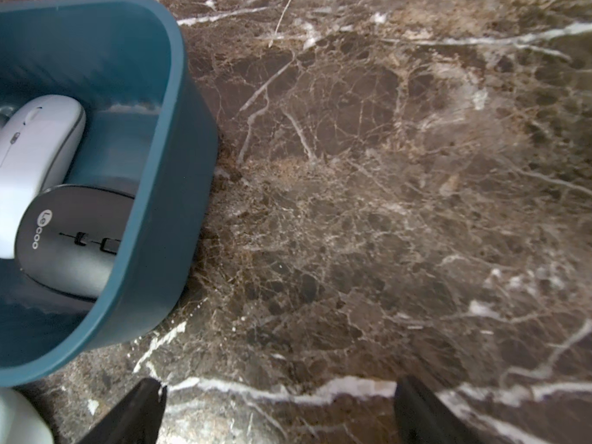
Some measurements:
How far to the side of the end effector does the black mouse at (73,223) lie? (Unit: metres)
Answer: left: 0.106
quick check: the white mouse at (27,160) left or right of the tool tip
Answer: left
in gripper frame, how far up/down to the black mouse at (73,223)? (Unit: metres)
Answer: up: 0.022
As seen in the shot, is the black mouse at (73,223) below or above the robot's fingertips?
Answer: above
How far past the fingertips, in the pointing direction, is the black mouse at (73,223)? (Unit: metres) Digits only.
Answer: 0.074
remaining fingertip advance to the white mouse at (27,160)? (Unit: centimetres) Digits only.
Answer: 12.2
